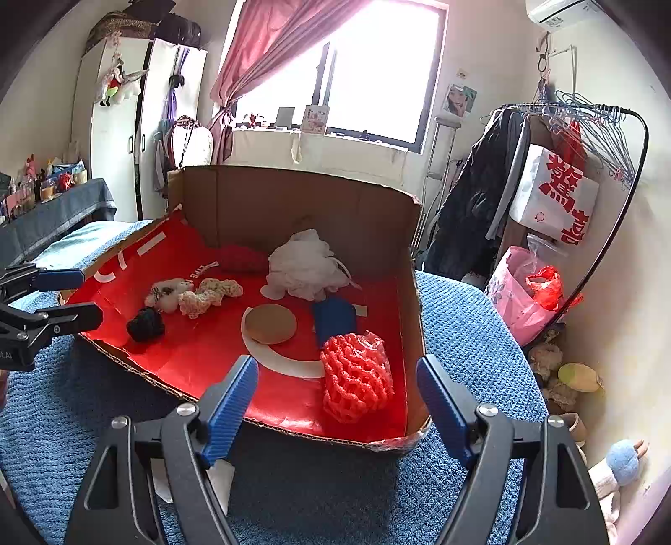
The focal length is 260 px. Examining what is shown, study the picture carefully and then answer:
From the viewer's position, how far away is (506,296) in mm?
670

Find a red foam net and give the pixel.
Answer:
(356, 382)

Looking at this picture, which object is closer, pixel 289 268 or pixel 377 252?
pixel 289 268

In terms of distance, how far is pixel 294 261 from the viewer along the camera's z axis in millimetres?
289

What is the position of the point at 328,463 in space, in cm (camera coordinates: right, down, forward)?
(-0.6, 12.8, 16.0)

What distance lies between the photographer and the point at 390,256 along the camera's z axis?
351mm

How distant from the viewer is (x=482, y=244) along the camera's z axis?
38.70 inches

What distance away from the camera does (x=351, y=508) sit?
13.2cm

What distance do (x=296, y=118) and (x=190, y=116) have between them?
88.9 cm

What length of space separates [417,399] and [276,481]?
117 mm

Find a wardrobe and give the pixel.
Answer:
(126, 125)

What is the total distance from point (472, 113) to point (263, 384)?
1972 mm

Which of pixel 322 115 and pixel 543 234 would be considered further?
pixel 322 115

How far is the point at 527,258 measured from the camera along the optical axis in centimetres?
74.0

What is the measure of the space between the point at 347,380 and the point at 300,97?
2104mm

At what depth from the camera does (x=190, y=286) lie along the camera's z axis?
0.906 feet

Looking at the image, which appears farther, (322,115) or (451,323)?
(322,115)

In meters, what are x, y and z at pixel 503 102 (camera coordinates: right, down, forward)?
(1.189, -1.340, 1.159)

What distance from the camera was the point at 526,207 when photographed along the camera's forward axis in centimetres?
71.1
